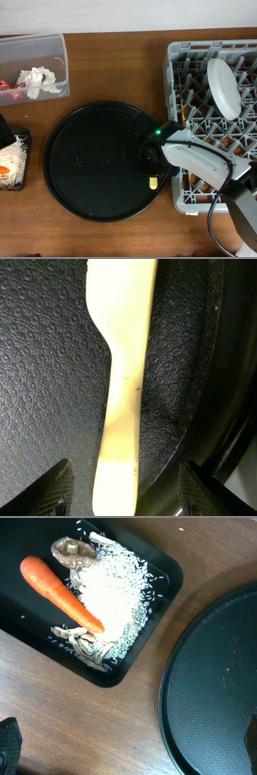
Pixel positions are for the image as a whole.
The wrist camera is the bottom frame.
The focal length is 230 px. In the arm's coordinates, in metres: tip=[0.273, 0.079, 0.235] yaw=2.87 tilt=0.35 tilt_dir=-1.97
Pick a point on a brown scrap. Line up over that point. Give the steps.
Brown scrap: pixel (72, 550)
Where the gripper would land: (126, 652)
Offset right in the picture ≈ -0.071 m
Offset up in the picture ≈ 0.134 m
Picture right, in the arm's axes = (cos(yaw), sin(yaw)) = (cos(2.87), sin(2.87)) = (-0.963, 0.268)
Picture up, in the arm's axes = (-sin(yaw), cos(yaw)) = (-0.268, -0.963)
Move = offset right × picture right + offset up × picture up = -0.071 × (-0.963, 0.268) + 0.134 × (-0.268, -0.963) = (0.032, -0.148) m
New position = tip + move = (0.273, 0.079) + (0.032, -0.148) = (0.305, -0.069) m
Distance to move = √(0.032² + (-0.148)²) = 0.151 m
Lined up already (within 0.02 m)? 0.151 ≥ 0.02, so no
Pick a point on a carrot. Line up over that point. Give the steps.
Carrot: pixel (59, 593)
Where the gripper would land: (126, 652)
Offset right in the picture ≈ -0.087 m
Offset up in the picture ≈ 0.080 m
Picture right, in the arm's axes = (cos(yaw), sin(yaw)) = (cos(2.87), sin(2.87)) = (-0.963, 0.268)
Picture up, in the arm's axes = (-sin(yaw), cos(yaw)) = (-0.268, -0.963)
Move = offset right × picture right + offset up × picture up = -0.087 × (-0.963, 0.268) + 0.080 × (-0.268, -0.963) = (0.062, -0.100) m
New position = tip + move = (0.273, 0.079) + (0.062, -0.100) = (0.335, -0.021) m
Distance to move = √(0.062² + (-0.100)²) = 0.118 m
Lined up already (within 0.02 m)? 0.118 ≥ 0.02, so no
